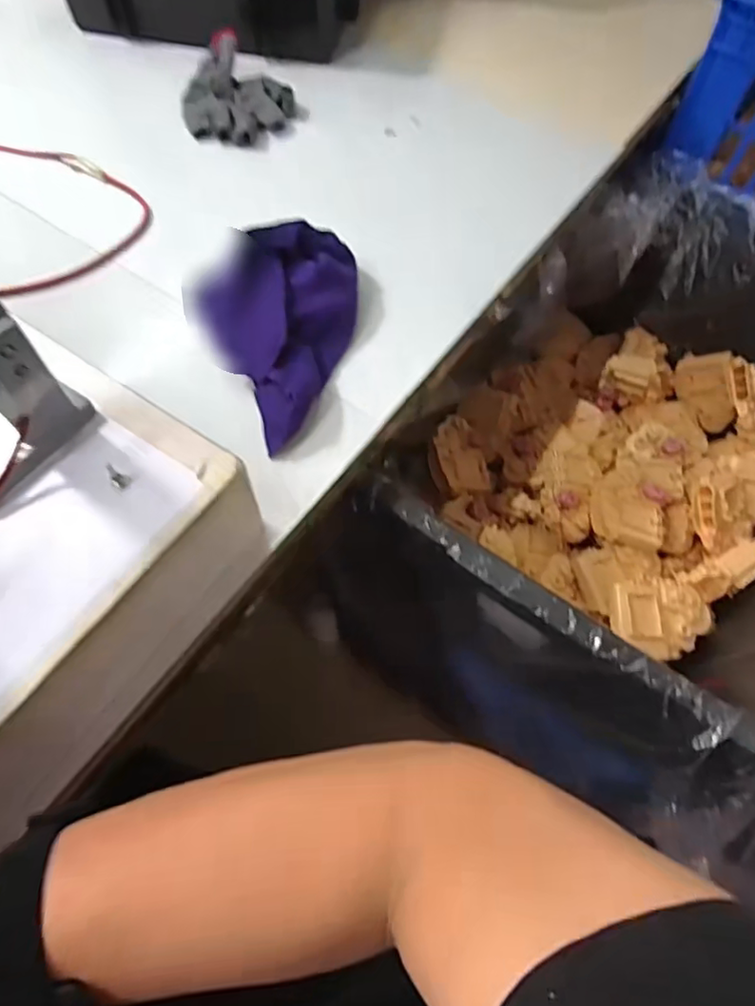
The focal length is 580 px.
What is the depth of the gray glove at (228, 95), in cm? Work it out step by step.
Edge pixels: (213, 37), (295, 117)
Physical size ≈ 10.4 cm
Size in pixels = √((295 - 213)² + (117 - 37)²) = 115 px
Distance = focal length · physical size / size in pixels = 580 · 10.4 / 115 = 52.5 cm
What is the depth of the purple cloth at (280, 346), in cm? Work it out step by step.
Edge pixels: (301, 220), (270, 457)
Physical size ≈ 16.3 cm
Size in pixels = √((301 - 270)² + (457 - 220)²) = 239 px
Distance = focal length · physical size / size in pixels = 580 · 16.3 / 239 = 39.6 cm
